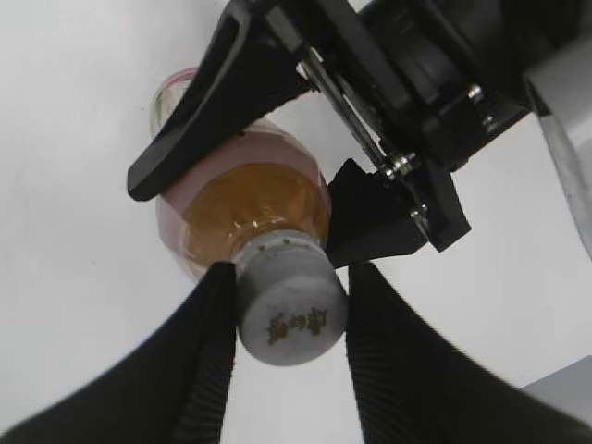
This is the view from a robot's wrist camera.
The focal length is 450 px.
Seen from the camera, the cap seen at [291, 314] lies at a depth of 0.11m.
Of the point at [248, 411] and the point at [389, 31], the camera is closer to the point at [389, 31].
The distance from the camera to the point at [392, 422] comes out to 0.07m.
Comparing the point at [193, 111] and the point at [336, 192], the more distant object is the point at [336, 192].
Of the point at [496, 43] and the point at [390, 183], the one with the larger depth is the point at [390, 183].
